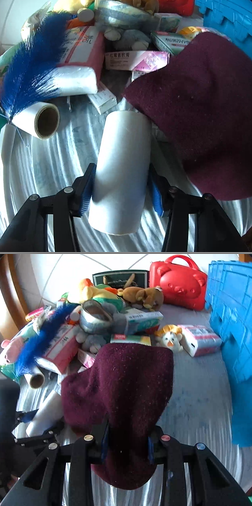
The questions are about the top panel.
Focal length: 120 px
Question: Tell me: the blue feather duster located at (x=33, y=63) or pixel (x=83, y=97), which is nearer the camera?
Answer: The blue feather duster located at (x=33, y=63)

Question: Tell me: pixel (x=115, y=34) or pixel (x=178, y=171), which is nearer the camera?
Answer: Pixel (x=178, y=171)

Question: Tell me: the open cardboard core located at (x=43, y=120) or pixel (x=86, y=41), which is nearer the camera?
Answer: Pixel (x=86, y=41)

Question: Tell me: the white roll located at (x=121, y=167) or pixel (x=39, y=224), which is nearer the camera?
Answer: Pixel (x=39, y=224)

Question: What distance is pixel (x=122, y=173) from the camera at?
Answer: 83 millimetres

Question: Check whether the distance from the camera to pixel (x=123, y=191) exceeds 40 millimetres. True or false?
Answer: True

